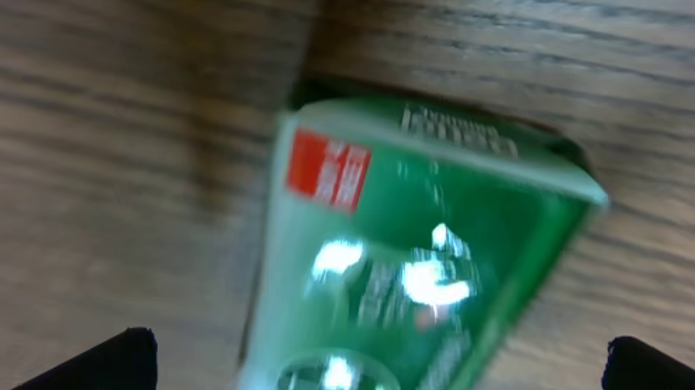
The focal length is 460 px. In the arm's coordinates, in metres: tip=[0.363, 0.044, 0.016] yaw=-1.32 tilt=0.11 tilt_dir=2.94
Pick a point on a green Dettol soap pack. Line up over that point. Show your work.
Green Dettol soap pack: pixel (436, 196)
Spot straight below the gripper: (380, 352)
Gap right in the picture ≈ 0.008 m
Gap up in the picture ≈ 0.040 m
Picture right, in the arm's axes = (cos(yaw), sin(yaw)) = (cos(-1.32), sin(-1.32)) = (0.248, -0.969)
Picture up, in the arm's axes = (-sin(yaw), cos(yaw)) = (0.969, 0.248)
Move = gap right * picture right + gap up * picture up = 0.008 * (0.248, -0.969) + 0.040 * (0.969, 0.248) = (0.041, 0.002) m
Target = tip + move = (0.363, 0.044) + (0.041, 0.002) = (0.404, 0.046) m
Distance to move = sqrt(0.041^2 + 0.002^2) = 0.041 m
Lined up before the move (within 0.02 m)? 0.041 >= 0.02, so no
